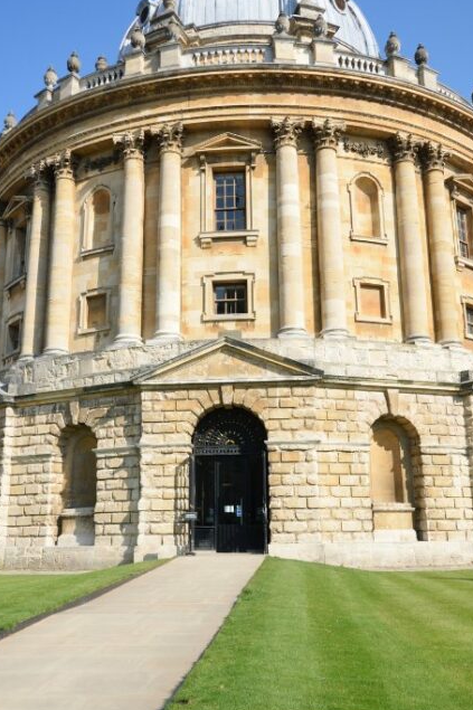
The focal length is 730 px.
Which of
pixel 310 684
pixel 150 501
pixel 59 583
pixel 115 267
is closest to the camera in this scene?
pixel 310 684

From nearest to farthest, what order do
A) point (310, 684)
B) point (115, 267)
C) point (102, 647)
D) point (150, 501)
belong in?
point (310, 684)
point (102, 647)
point (150, 501)
point (115, 267)

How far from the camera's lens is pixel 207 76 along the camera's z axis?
2924cm

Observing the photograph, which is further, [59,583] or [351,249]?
[351,249]

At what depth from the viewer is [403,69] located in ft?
105

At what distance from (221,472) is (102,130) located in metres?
15.3

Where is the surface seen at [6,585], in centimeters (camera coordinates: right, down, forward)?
(-508, 507, 1630)

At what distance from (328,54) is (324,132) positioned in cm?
404

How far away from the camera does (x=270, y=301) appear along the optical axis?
28063mm

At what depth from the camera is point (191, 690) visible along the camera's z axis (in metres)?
6.37

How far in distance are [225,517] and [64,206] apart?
48.7ft

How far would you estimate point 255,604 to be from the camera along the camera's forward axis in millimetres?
11490

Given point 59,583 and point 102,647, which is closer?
point 102,647

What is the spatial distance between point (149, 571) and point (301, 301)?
13.1 m

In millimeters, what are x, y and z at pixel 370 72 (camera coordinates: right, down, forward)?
(5651, -11920, 30745)

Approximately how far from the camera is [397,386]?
26975 millimetres

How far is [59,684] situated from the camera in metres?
7.00

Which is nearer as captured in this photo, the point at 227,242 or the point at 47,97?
the point at 227,242

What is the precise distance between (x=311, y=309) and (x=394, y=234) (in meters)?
5.22

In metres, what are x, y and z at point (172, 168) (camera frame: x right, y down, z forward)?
(-2.54, -7.45, 29.20)

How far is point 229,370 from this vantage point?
25807 millimetres

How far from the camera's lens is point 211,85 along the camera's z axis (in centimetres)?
2955

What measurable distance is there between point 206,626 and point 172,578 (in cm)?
612
